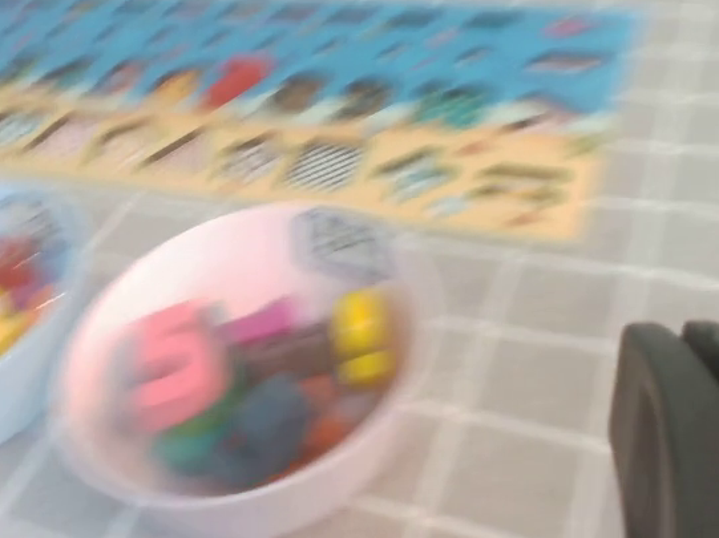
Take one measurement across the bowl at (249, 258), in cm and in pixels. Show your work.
Physical size ≈ 11.3 cm
Edge pixels: (92, 306), (400, 423)
Size in the image = √((400 − 92)² + (423 − 306)²) = 329 px
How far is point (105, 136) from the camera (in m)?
0.44
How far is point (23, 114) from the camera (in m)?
0.47
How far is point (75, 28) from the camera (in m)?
0.54
